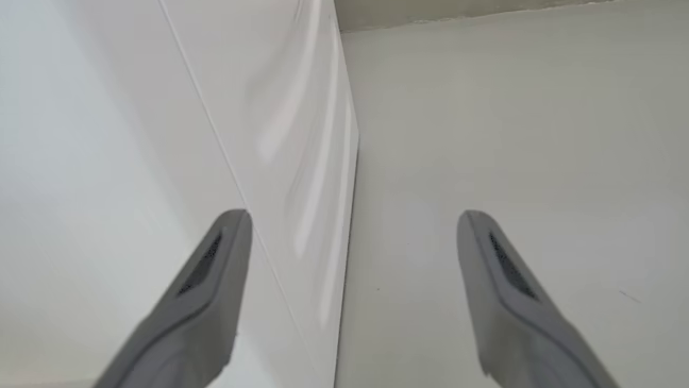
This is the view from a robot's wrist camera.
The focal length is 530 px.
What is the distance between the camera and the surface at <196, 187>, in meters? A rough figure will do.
0.23 m

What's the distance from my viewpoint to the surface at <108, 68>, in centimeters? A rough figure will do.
17 cm

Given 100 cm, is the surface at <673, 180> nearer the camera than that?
Yes

